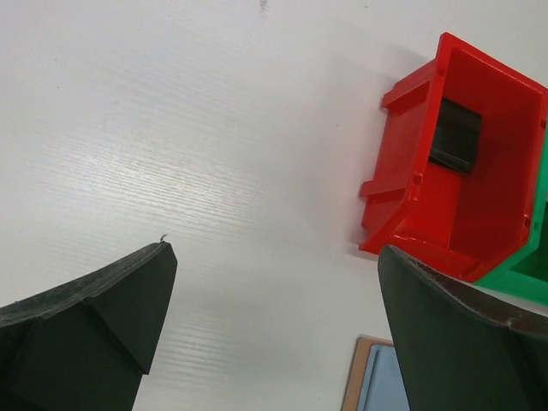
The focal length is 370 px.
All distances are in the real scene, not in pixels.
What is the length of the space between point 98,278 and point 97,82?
228 millimetres

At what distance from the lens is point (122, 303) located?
10.5 centimetres

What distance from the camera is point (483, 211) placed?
33.5 centimetres

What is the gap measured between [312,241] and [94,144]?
18.8 cm

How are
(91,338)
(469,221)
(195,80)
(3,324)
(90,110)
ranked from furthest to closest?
(469,221), (195,80), (90,110), (91,338), (3,324)

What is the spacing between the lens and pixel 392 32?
0.364 m

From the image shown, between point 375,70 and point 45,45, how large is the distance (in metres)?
0.276

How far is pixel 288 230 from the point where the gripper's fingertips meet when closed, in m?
0.167

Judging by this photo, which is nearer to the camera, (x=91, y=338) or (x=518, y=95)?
(x=91, y=338)

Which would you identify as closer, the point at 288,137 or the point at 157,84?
the point at 157,84

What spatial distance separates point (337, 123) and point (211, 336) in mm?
213

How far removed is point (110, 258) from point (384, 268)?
21.2 centimetres

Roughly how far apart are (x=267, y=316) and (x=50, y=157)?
0.202 meters

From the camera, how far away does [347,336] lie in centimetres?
32.5

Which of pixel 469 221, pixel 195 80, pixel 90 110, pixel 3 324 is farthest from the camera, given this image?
pixel 469 221

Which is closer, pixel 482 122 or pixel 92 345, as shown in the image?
pixel 92 345

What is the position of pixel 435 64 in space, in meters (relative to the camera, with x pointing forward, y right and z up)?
(0.283, 0.125, 0.109)

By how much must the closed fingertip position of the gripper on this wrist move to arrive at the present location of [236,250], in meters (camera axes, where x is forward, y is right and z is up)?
(0.153, -0.031, -0.018)

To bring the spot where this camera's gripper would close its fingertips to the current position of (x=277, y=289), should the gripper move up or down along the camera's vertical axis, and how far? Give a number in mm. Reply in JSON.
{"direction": "down", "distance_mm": 52}

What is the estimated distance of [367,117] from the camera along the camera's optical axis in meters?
0.348

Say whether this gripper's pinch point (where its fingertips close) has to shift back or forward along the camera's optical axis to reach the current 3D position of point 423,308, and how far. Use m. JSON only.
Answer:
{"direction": "back", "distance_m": 0.052}

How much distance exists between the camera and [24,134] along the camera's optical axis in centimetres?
26.6

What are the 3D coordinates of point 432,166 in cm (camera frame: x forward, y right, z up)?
(36.2, 15.7, 3.9)

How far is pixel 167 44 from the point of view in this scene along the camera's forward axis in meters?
0.300

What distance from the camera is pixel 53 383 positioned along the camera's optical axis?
7.5 cm

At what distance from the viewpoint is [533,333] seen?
59 millimetres

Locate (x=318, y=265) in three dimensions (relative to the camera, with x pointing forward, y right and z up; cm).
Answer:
(32.2, 3.9, -5.2)
